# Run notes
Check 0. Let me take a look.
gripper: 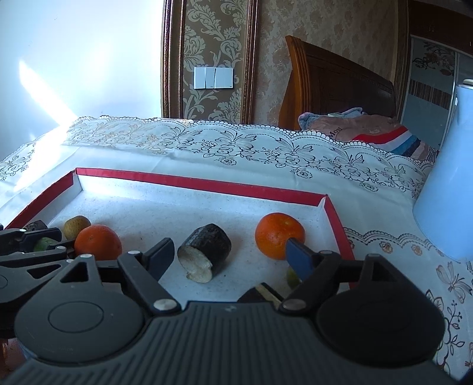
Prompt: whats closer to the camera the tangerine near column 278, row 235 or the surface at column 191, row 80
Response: the tangerine near column 278, row 235

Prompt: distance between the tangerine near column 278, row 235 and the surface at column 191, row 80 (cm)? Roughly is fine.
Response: 77 cm

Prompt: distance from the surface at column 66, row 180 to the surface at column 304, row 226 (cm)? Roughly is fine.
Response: 29 cm

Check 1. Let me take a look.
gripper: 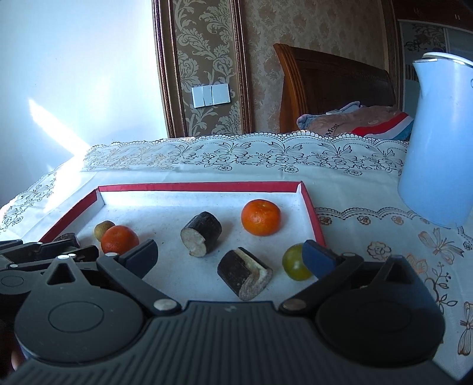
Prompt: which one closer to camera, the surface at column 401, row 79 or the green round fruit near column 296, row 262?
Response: the green round fruit near column 296, row 262

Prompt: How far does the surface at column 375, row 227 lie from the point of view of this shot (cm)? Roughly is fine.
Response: 22 cm

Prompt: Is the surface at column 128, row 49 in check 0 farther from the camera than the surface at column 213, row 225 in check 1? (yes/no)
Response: yes

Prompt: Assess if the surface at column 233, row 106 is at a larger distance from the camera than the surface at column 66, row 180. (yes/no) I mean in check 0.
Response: yes

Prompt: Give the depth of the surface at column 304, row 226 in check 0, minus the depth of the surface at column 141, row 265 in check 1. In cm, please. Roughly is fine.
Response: 12 cm

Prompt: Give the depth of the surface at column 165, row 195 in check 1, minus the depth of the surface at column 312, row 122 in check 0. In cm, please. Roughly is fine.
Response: -67 cm

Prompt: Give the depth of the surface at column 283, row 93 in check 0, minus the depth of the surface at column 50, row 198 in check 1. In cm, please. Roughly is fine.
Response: 72 cm

